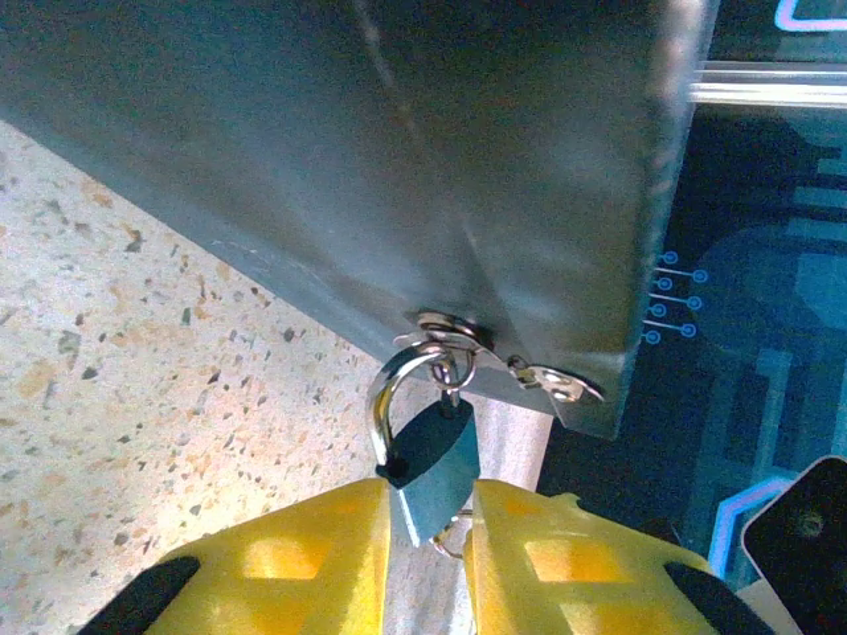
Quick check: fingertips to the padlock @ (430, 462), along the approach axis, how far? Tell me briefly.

1.0 cm in the pointing direction.

